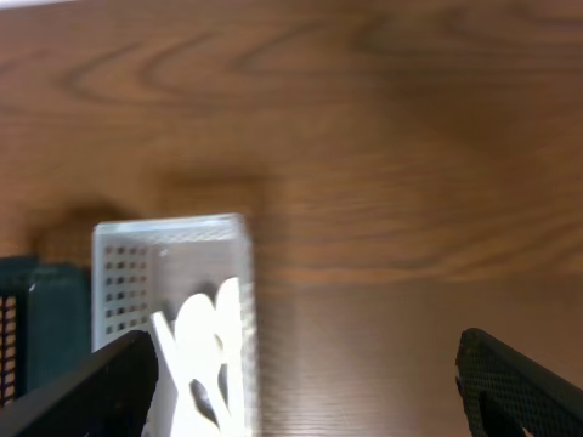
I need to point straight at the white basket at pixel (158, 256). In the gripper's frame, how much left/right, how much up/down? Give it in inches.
Left 5.7 in; down 5.3 in
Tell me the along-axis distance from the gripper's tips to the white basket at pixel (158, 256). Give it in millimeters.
278 mm
